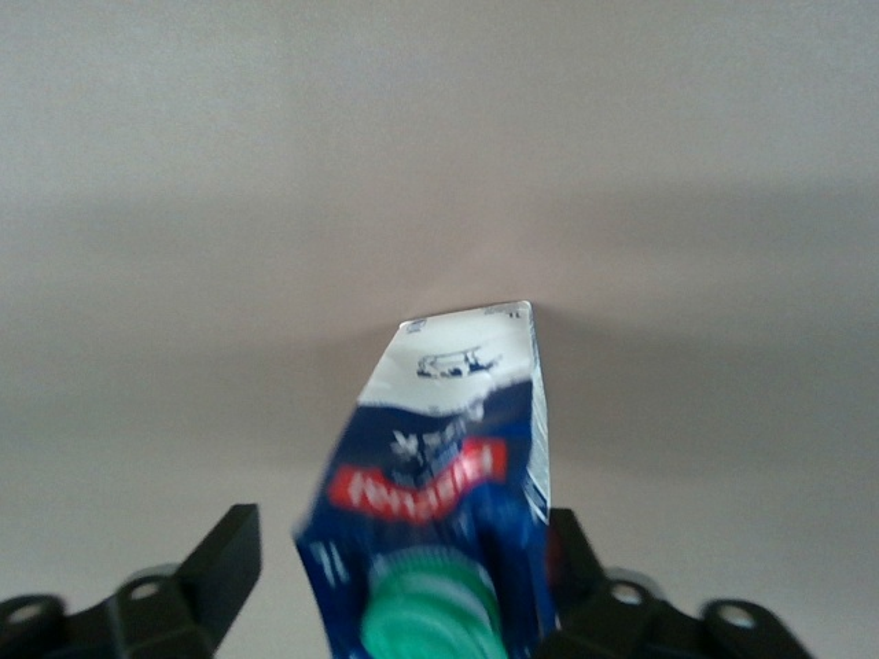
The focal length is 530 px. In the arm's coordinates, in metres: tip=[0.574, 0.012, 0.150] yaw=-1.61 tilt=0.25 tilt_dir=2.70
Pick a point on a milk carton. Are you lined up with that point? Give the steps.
Milk carton: pixel (447, 479)
Spot straight below the gripper: (408, 524)
Offset right in the image ≈ 0.011 m
Offset up in the image ≈ 0.013 m
Image right, in the arm's axes = (cos(yaw), sin(yaw)) = (cos(-1.61), sin(-1.61)) = (-0.039, -0.999)
Image up, in the arm's axes = (-sin(yaw), cos(yaw)) = (0.999, -0.039)
Move = offset right × image right + offset up × image up = 0.011 × (-0.039, -0.999) + 0.013 × (0.999, -0.039) = (0.013, -0.011) m
Goal = tip + move = (0.574, 0.012) + (0.013, -0.011) = (0.587, 0.001) m
Length of the move = √(0.013² + (-0.011)²) = 0.017 m
Lined up (within 0.02 m)? 0.017 < 0.02, so yes
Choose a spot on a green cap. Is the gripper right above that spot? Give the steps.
Green cap: pixel (431, 610)
Spot straight below the gripper: (408, 524)
Offset right in the image ≈ 0.011 m
Offset up in the image ≈ 0.003 m
Image right, in the arm's axes = (cos(yaw), sin(yaw)) = (cos(-1.61), sin(-1.61)) = (-0.039, -0.999)
Image up, in the arm's axes = (-sin(yaw), cos(yaw)) = (0.999, -0.039)
Move = offset right × image right + offset up × image up = 0.011 × (-0.039, -0.999) + 0.003 × (0.999, -0.039) = (0.003, -0.011) m
Goal = tip + move = (0.574, 0.012) + (0.003, -0.011) = (0.577, 0.001) m
Length of the move = √(0.003² + (-0.011)²) = 0.011 m
Lined up (within 0.02 m)? 0.011 < 0.02, so yes
